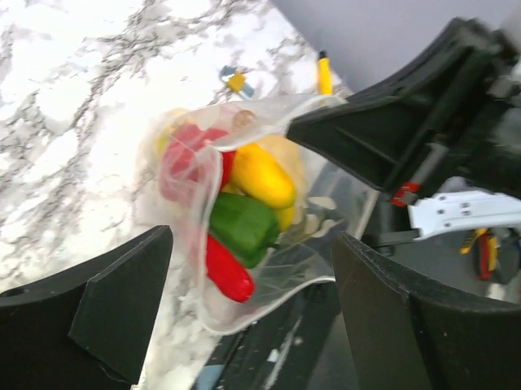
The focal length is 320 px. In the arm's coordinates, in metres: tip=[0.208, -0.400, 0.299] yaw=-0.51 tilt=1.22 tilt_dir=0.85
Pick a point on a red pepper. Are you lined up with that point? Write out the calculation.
Red pepper: at (230, 276)
Where the gripper would land if lowered vertically: (142, 271)
Error right in the picture ≈ 0.052 m
Error up in the picture ≈ -0.010 m
Picture right, in the arm's axes = (cos(yaw), sin(yaw)) = (cos(-0.51), sin(-0.51)) = (0.873, -0.488)
Picture up, in the arm's axes = (-sin(yaw), cos(yaw)) = (0.488, 0.873)
Move = error right * picture right + error up * picture up = 0.052 * (0.873, -0.488) + (-0.010) * (0.488, 0.873) = (0.041, -0.034) m
Target = tip + move = (0.208, -0.400) + (0.041, -0.034) = (0.249, -0.434) m
Distance to move = sqrt(0.041^2 + (-0.034)^2) = 0.053 m
Lined up (within 0.02 m)? 0.053 >= 0.02, so no
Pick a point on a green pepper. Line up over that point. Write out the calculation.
Green pepper: at (242, 223)
Where the gripper would land if lowered vertically: (142, 271)
Error right in the picture ≈ 0.074 m
Error up in the picture ≈ 0.044 m
Picture right, in the arm's axes = (cos(yaw), sin(yaw)) = (cos(-0.51), sin(-0.51)) = (0.873, -0.488)
Picture up, in the arm's axes = (-sin(yaw), cos(yaw)) = (0.488, 0.873)
Move = error right * picture right + error up * picture up = 0.074 * (0.873, -0.488) + 0.044 * (0.488, 0.873) = (0.086, 0.002) m
Target = tip + move = (0.208, -0.400) + (0.086, 0.002) = (0.294, -0.398) m
Distance to move = sqrt(0.086^2 + 0.002^2) = 0.086 m
Lined up to begin with (within 0.02 m)? 0.086 >= 0.02, so no
